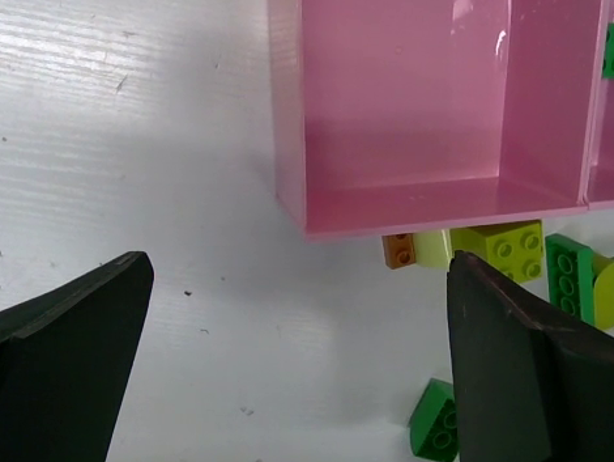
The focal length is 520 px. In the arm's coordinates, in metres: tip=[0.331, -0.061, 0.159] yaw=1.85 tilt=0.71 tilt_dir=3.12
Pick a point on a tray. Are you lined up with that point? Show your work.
Tray: at (289, 87)
Going straight down, the gripper lands at: (226, 185)
Gap right in the picture: about 0.024 m
Gap up in the picture: about 0.054 m
Picture right, in the arm's axes = (cos(yaw), sin(yaw)) = (cos(1.85), sin(1.85)) = (-0.276, 0.961)
Picture up, in the arm's axes = (-sin(yaw), cos(yaw)) = (-0.961, -0.276)
Move = gap right * picture right + gap up * picture up = 0.024 * (-0.276, 0.961) + 0.054 * (-0.961, -0.276) = (-0.059, 0.008) m
Target = tip + move = (0.331, -0.061) + (-0.059, 0.008) = (0.272, -0.053) m
Length of the move = sqrt((-0.059)^2 + 0.008^2) = 0.060 m
Lined up (within 0.02 m)? 0.060 >= 0.02, so no
